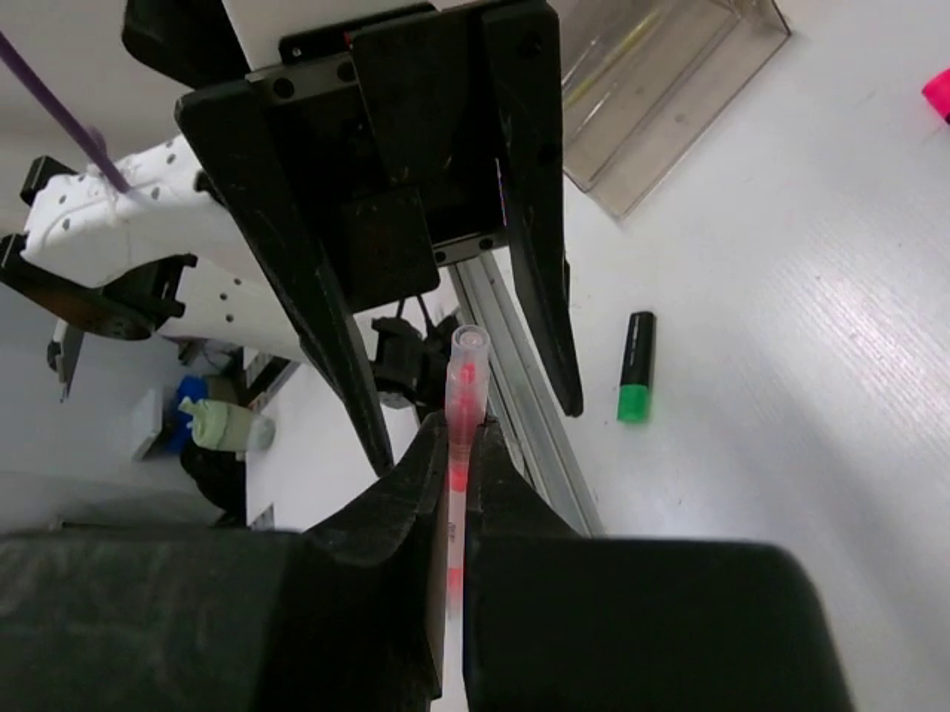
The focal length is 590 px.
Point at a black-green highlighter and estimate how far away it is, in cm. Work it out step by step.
Pixel: (636, 387)
Edge pixels: (632, 422), (641, 313)
Size in the image = √((641 - 632)² + (422 - 313)²) = 109 px
Actual size ≈ 10.3 cm
Distance from the camera = focal length × actual size / size in the image = 590 × 10.3 / 109 = 55.8 cm
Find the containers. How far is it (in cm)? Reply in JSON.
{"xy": [668, 73], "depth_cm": 61.9}
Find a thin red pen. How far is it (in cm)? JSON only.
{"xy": [460, 389], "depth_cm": 13.2}
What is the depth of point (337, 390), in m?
0.182
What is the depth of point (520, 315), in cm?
68.1
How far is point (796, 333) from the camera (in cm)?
44.6
